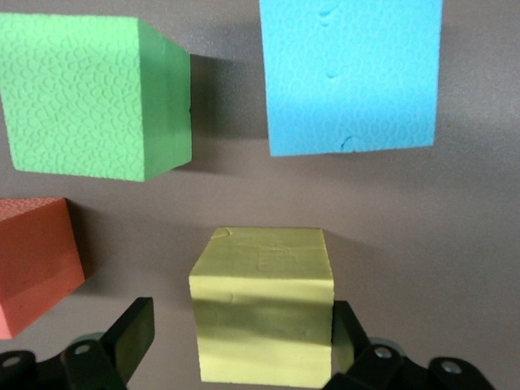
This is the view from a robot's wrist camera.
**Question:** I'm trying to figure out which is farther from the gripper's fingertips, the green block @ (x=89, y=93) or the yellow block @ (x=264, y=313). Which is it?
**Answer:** The green block.

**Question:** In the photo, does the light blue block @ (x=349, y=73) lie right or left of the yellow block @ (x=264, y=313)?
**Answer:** Right.

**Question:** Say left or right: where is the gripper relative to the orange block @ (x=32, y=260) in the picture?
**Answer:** Right.

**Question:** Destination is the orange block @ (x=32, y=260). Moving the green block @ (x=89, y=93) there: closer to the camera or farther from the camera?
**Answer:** Farther.

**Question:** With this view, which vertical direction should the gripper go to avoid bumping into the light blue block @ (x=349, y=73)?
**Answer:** Down.

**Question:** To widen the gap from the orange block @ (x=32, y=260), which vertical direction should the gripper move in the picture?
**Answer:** Down.

